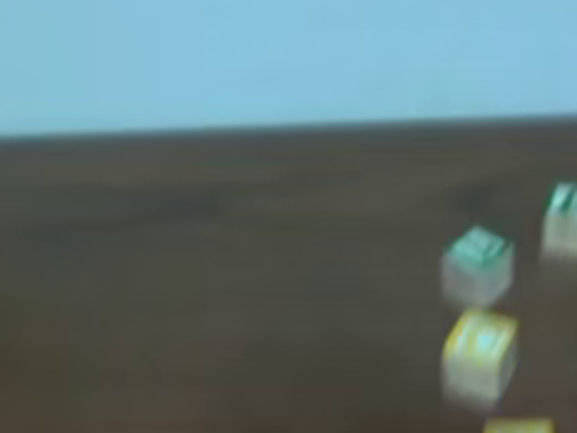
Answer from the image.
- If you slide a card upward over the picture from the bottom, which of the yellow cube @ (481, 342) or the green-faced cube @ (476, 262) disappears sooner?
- The yellow cube.
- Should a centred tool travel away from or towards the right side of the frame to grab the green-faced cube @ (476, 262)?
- Towards.
